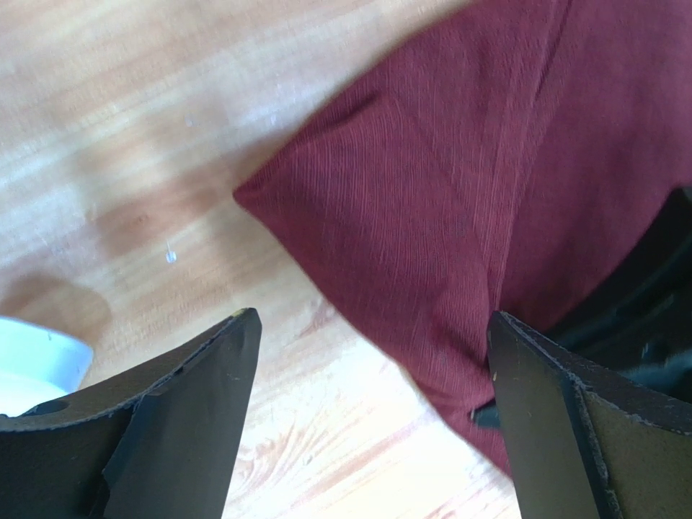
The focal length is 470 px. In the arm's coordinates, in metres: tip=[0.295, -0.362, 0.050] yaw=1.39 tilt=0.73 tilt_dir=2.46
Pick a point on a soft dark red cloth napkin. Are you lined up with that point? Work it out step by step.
Soft dark red cloth napkin: pixel (460, 195)
Going straight down, the gripper lands at: (339, 293)
Offset right in the image: about 0.051 m
Offset up in the image: about 0.036 m
Image right, in the arm's axes = (cos(yaw), sin(yaw)) = (cos(1.39), sin(1.39)) = (0.180, 0.984)
Image up, in the arm's axes = (-sin(yaw), cos(yaw)) = (-0.984, 0.180)
Move = offset right * image right + offset up * image up = 0.051 * (0.180, 0.984) + 0.036 * (-0.984, 0.180) = (-0.026, 0.057) m
New position = tip + move = (0.295, -0.362) + (-0.026, 0.057) = (0.269, -0.305) m
Distance to move = sqrt((-0.026)^2 + 0.057^2) = 0.063 m
Lined up (within 0.02 m)? 0.063 >= 0.02, so no
